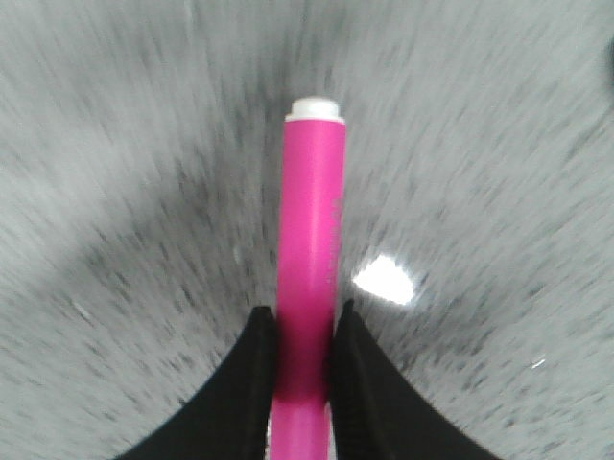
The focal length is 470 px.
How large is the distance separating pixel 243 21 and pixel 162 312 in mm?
94

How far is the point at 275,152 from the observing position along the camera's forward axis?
0.490 feet

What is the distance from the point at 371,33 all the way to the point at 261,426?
0.399ft

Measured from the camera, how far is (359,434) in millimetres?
76

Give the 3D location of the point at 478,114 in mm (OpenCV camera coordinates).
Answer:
(54, -31, 152)

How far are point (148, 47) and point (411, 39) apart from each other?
0.081 meters

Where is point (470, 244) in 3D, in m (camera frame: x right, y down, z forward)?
(0.053, 0.011, 0.153)

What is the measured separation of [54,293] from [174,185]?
4.9 cm

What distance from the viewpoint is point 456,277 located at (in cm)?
15.3

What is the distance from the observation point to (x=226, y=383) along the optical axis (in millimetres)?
80

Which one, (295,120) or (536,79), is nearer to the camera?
(295,120)

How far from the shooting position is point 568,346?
15.5 cm

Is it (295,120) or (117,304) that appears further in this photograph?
(117,304)

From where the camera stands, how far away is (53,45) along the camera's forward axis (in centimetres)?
14.4

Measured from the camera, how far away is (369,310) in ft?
0.500

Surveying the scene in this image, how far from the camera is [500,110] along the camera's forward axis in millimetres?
152

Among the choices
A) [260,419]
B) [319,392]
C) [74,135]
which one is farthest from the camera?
[74,135]

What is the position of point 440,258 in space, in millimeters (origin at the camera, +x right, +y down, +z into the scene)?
(43, 15, 153)

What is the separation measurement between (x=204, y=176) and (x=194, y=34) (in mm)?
44

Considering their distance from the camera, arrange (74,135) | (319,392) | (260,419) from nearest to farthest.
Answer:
(260,419) → (319,392) → (74,135)

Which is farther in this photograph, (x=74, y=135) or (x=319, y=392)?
(x=74, y=135)

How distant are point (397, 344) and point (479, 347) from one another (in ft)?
0.087

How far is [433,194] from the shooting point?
152mm
